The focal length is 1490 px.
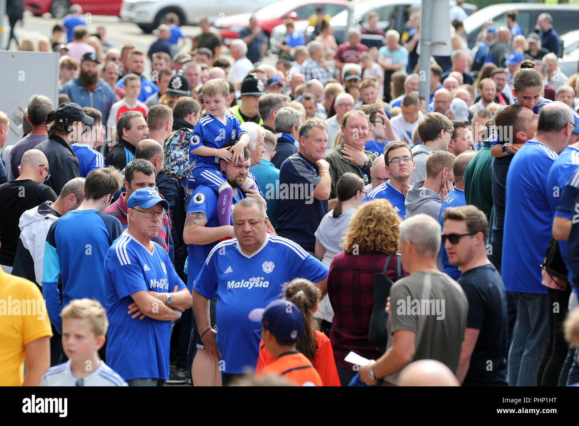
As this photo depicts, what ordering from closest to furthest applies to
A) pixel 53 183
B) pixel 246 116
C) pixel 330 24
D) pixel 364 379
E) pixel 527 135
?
pixel 364 379
pixel 527 135
pixel 53 183
pixel 246 116
pixel 330 24

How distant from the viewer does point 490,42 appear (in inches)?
1387

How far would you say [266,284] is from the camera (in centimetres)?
998

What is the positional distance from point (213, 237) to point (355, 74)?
1453 cm

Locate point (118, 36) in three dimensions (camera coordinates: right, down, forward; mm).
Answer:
(-6236, -6431, 54437)

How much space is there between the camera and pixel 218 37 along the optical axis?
3453 cm

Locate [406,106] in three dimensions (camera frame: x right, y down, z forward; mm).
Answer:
(1579, -1440, 20187)

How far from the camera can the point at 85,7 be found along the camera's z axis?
5559 cm

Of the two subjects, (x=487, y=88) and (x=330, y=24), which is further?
(x=330, y=24)

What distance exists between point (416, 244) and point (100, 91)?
15573 mm

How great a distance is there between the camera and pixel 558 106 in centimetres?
1052

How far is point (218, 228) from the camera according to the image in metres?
11.6

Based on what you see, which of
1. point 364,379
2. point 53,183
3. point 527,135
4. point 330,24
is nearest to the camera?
point 364,379

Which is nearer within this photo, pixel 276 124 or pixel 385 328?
pixel 385 328

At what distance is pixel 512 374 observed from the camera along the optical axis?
36.5ft

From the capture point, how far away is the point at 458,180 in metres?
12.7

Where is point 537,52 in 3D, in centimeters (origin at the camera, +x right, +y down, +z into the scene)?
(554, -358, 3344)

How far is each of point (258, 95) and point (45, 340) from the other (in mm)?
11401

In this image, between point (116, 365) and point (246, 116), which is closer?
point (116, 365)

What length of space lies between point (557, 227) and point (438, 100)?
12.0 metres

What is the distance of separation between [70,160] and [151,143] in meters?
1.15

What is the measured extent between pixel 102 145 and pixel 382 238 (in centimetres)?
1193

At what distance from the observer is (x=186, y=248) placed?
610 inches
